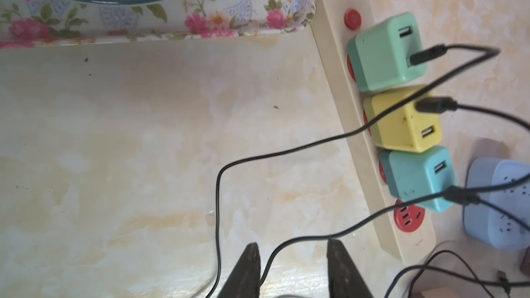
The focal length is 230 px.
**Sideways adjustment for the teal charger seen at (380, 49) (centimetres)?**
Maybe 6.1cm right.

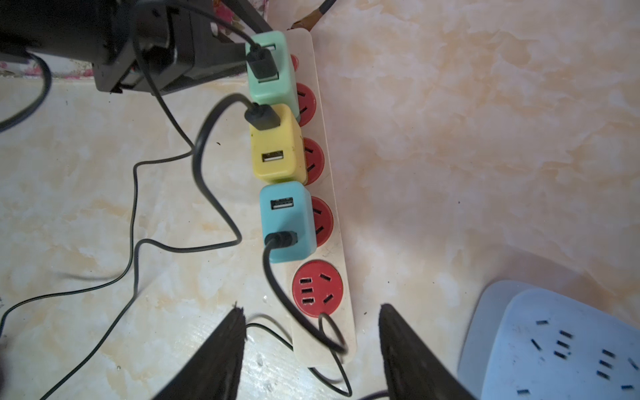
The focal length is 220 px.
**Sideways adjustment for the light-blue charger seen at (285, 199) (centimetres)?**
Maybe 1.5cm left.

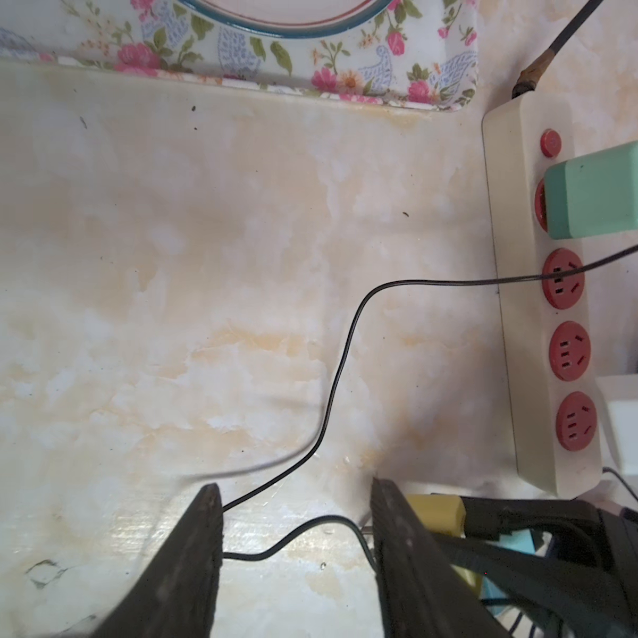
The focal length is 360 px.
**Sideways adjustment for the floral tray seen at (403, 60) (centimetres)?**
Maybe 6.9cm right.

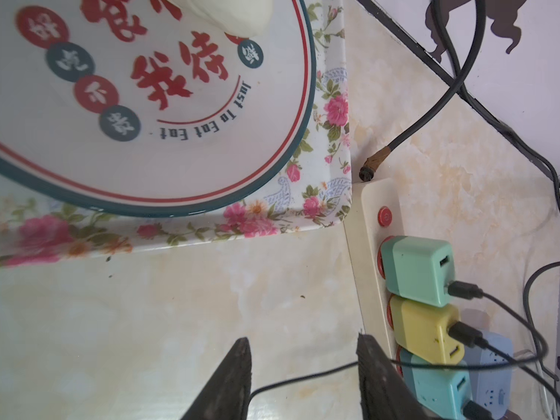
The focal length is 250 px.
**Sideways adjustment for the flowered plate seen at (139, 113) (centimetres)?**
Maybe 9.1cm left.

